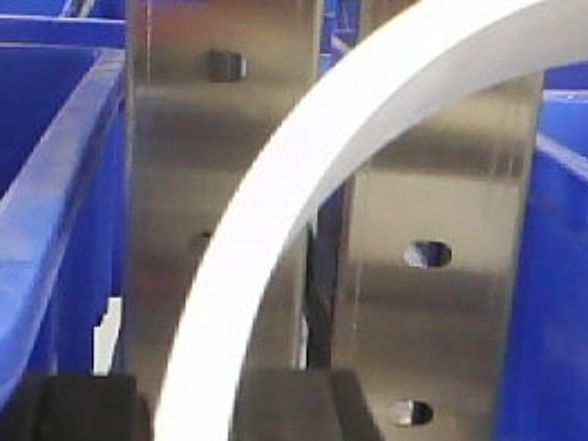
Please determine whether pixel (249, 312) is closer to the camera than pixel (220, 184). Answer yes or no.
Yes
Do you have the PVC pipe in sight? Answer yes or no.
Yes
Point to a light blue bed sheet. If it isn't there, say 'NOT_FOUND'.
NOT_FOUND
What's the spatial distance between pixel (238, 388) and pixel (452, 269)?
Around 20.1 cm
